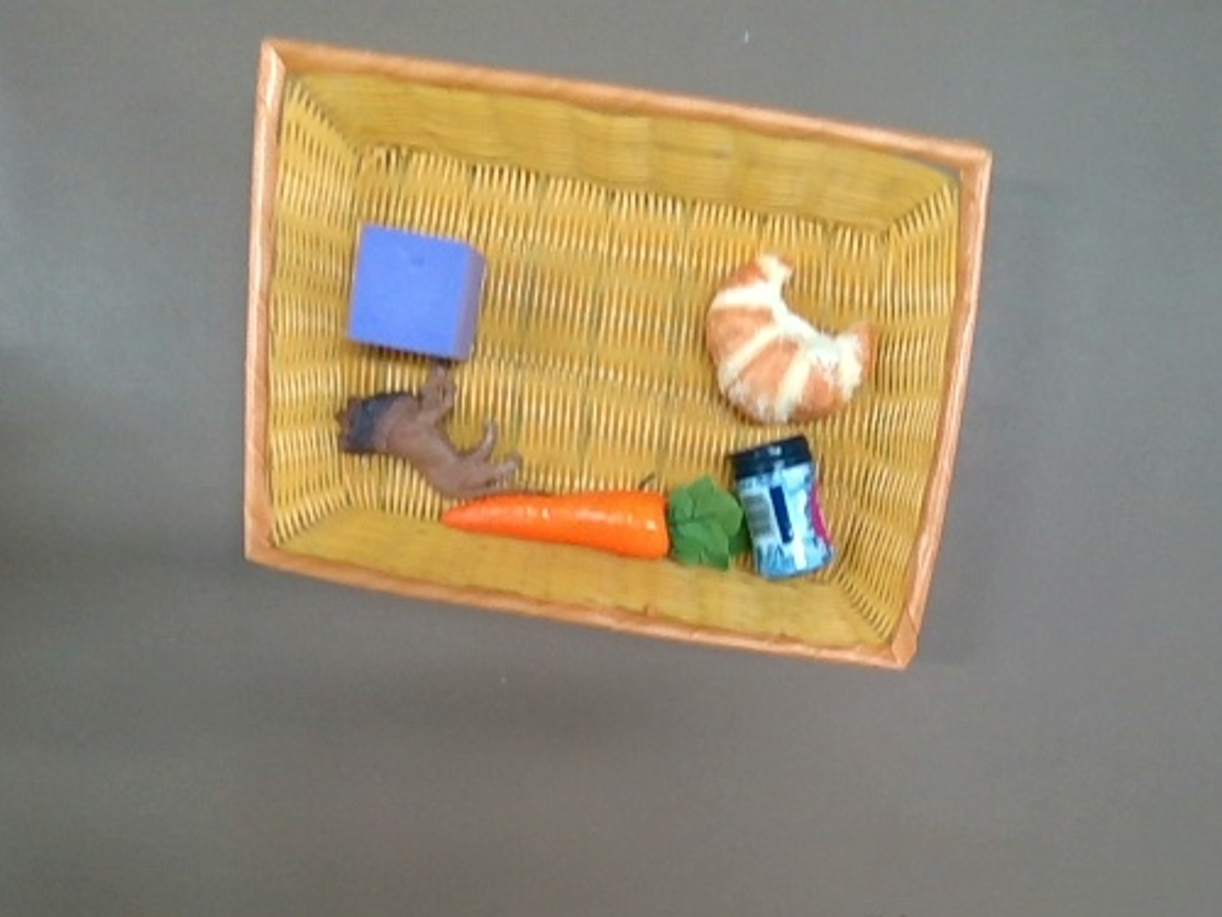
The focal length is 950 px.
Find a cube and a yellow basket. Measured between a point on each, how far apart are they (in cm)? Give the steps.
Cube: pixel (416, 282), depth ~ 52.1 cm
Yellow basket: pixel (607, 201), depth ~ 56.5 cm
Offset across the image ~ 12.1 cm
Depth offset = 56.5 - 52.1 = 4.4 cm
Straight-line distance = sqrt(offset across the image**2 + depth offset**2) = sqrt(12.1**2 + 4.4**2) = 12.9 cm
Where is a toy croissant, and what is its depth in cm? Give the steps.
Position in the image: (785, 372)
Edges: (714, 299), (849, 400)
Size in pixels = sqrt((849 - 714)**2 + (400 - 299)**2) = 169 px
Actual size ~ 9.7 cm
Distance from the camera = focal length * actual size / size in pixels = 950 * 9.7 / 169 = 54.5 cm
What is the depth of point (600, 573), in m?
0.570
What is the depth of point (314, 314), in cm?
55.6
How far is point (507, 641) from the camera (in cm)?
61.4
